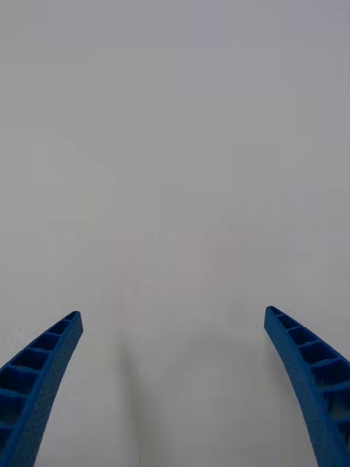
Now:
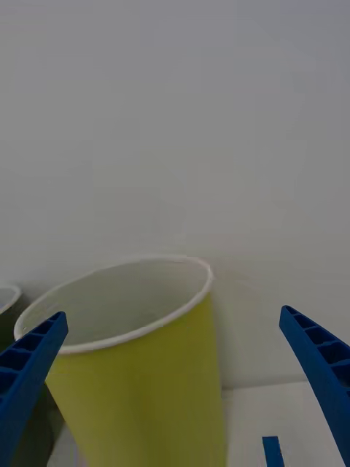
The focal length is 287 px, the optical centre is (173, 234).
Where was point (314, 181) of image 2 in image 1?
out of view
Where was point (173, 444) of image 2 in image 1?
out of view
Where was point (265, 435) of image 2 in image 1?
out of view
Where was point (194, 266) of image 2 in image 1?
out of view
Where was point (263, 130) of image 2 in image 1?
out of view
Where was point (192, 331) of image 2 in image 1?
out of view
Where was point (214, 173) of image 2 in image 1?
out of view
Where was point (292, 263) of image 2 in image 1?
out of view
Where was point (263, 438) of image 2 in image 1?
out of view
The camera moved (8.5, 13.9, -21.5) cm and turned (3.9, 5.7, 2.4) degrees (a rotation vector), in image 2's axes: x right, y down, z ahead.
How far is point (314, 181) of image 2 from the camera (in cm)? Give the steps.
In image 1: out of view, so can't triangulate
Estimated depth ≈ 35.0 cm
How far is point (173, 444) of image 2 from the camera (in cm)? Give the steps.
In image 1: out of view, so can't triangulate
Estimated depth ≈ 26.1 cm
